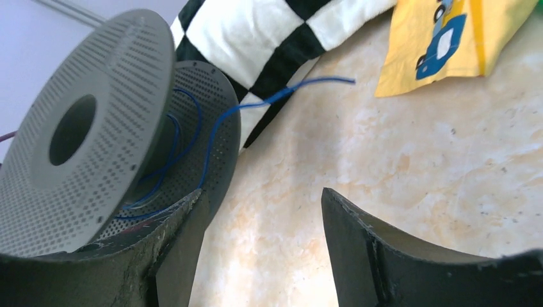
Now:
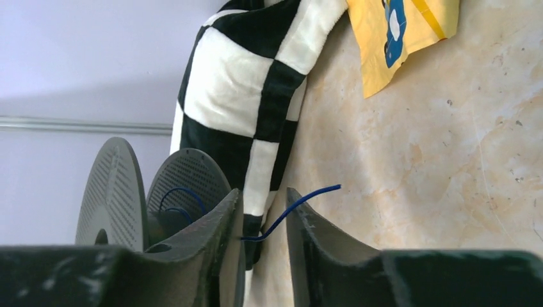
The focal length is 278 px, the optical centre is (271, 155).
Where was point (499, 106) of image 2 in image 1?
[494, 150]
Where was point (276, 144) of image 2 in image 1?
[268, 105]
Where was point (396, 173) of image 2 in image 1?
[378, 173]
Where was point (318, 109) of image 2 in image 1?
[321, 88]
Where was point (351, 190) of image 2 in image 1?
[327, 173]
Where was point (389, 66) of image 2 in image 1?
[417, 78]
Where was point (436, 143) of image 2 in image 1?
[426, 161]
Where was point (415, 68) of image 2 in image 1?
[434, 89]
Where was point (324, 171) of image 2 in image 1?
[305, 147]
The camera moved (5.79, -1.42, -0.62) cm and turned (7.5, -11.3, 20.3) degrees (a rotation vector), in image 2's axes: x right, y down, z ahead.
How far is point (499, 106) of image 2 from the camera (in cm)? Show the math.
Same point in image 1: (494, 150)
Lens distortion: small
Corrected for the turn = (494, 150) rotated by (-7.5, 11.3, -20.3) degrees = (584, 85)
Shift in x = 584 - 499 = 85 px
Pixels from centre = 584 - 271 = 313 px
Depth = (focal length · move right - pixels from centre · move ahead) / shift = (278 · 5.79 - 313 · (-0.62)) / 85 = (1609.62 - (-194.06)) / 85 = 1803.68 / 85 = 21.2 cm
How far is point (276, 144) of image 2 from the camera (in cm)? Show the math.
Same point in image 1: (268, 105)
Lens distortion: small
Corrected for the turn = (268, 105) rotated by (-7.5, 11.3, -20.3) degrees = (311, 135)
Shift in x = 311 - 276 = 35 px
Pixels from centre = 311 - 271 = 40 px
Depth = (focal length · move right - pixels from centre · move ahead) / shift = (278 · 5.79 - 40 · (-0.62)) / 35 = (1609.62 - (-24.8)) / 35 = 1634.42 / 35 = 46.7 cm
